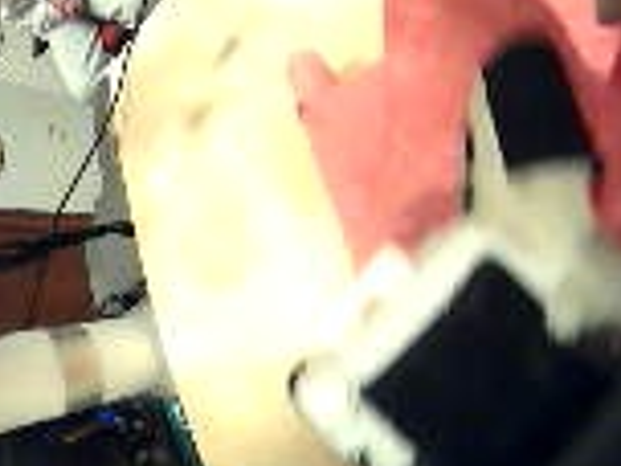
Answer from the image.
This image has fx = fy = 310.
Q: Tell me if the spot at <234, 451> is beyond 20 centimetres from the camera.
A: yes
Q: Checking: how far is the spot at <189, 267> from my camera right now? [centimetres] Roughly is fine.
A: approximately 29 centimetres
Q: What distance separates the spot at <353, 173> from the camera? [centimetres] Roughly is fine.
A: approximately 19 centimetres
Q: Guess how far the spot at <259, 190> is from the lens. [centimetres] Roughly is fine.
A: approximately 25 centimetres
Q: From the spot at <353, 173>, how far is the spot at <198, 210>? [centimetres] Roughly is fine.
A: approximately 16 centimetres
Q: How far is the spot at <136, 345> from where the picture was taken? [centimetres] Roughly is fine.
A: approximately 31 centimetres
